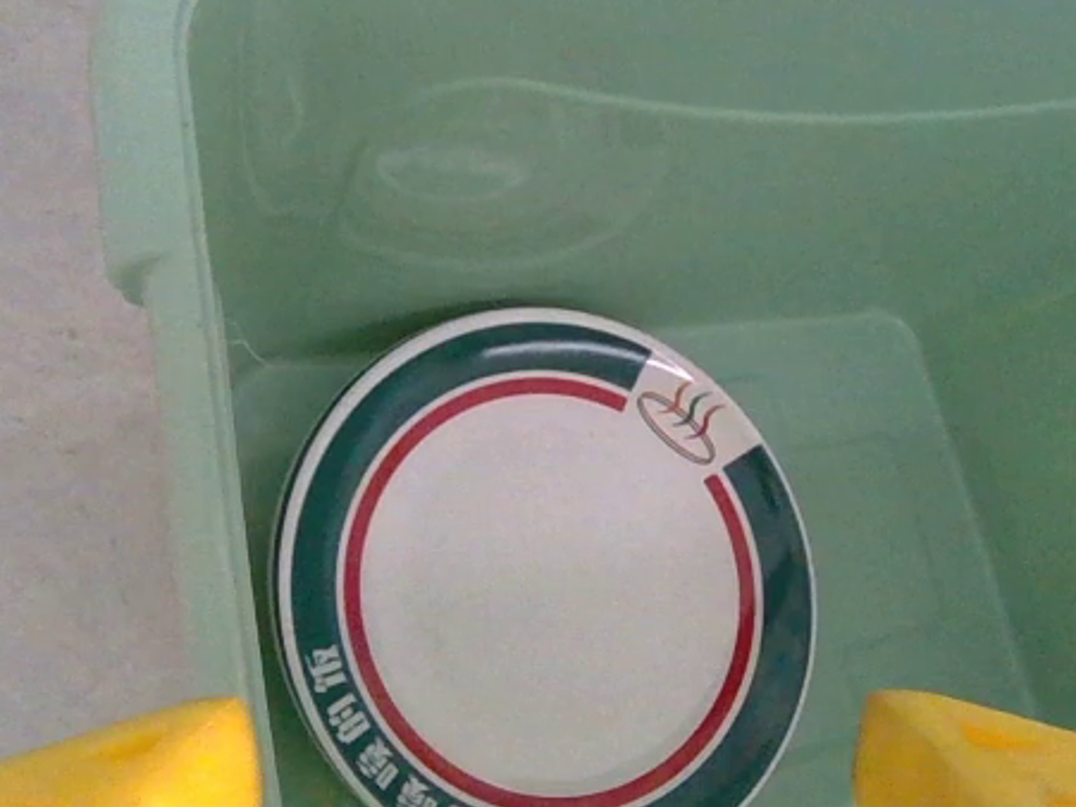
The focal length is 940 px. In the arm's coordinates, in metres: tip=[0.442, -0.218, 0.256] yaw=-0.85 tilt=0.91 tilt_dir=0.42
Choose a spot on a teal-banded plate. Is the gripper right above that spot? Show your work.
Teal-banded plate: at (547, 583)
Going straight down, the gripper lands at: (287, 769)
Gap right in the picture ≈ 0.072 m
Gap up in the picture ≈ 0.055 m
Picture right, in the arm's axes = (cos(yaw), sin(yaw)) = (cos(-0.85), sin(-0.85)) = (0.660, -0.751)
Picture up, in the arm's axes = (-sin(yaw), cos(yaw)) = (0.751, 0.660)
Move = gap right · picture right + gap up · picture up = 0.072 · (0.660, -0.751) + 0.055 · (0.751, 0.660) = (0.089, -0.018) m
Goal = tip + move = (0.442, -0.218) + (0.089, -0.018) = (0.531, -0.236) m
Distance to move = √(0.089² + (-0.018)²) = 0.091 m
Lined up (within 0.02 m)? 0.091 ≥ 0.02, so no
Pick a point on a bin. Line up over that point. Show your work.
Bin: at (976, 208)
Going straight down, the gripper lands at: (287, 769)
Gap right in the picture ≈ 0.216 m
Gap up in the picture ≈ 0.190 m
Picture right, in the arm's axes = (cos(yaw), sin(yaw)) = (cos(-0.85), sin(-0.85)) = (0.660, -0.751)
Picture up, in the arm's axes = (-sin(yaw), cos(yaw)) = (0.751, 0.660)
Move = gap right · picture right + gap up · picture up = 0.216 · (0.660, -0.751) + 0.190 · (0.751, 0.660) = (0.285, -0.037) m
Goal = tip + move = (0.442, -0.218) + (0.285, -0.037) = (0.727, -0.255) m
Distance to move = √(0.285² + (-0.037)²) = 0.287 m
Lined up to begin with (within 0.02 m)? 0.287 ≥ 0.02, so no
